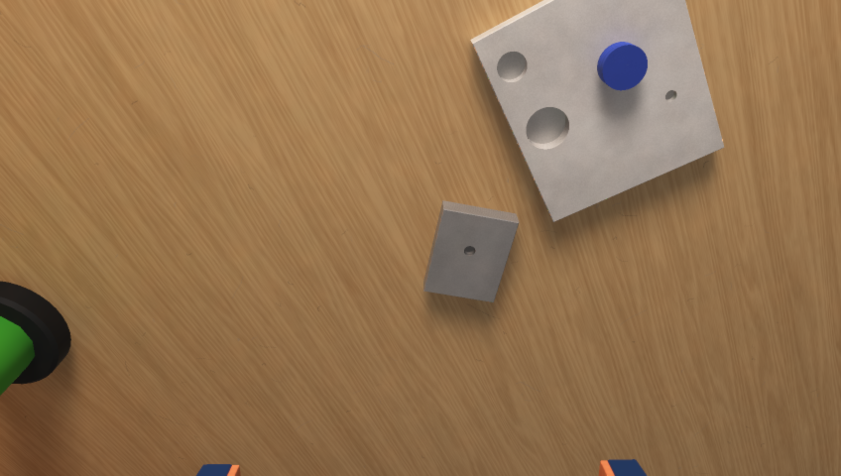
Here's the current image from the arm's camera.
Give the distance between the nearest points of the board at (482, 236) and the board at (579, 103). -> ~2.1 cm
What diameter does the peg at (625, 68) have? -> ~2.6 cm
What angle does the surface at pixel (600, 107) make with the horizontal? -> ~0°
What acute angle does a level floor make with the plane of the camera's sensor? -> ~28°
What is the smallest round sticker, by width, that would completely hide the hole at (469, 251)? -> ~0.8 cm
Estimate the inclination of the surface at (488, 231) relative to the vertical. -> ~90°
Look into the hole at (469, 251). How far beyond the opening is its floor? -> ~0.6 cm
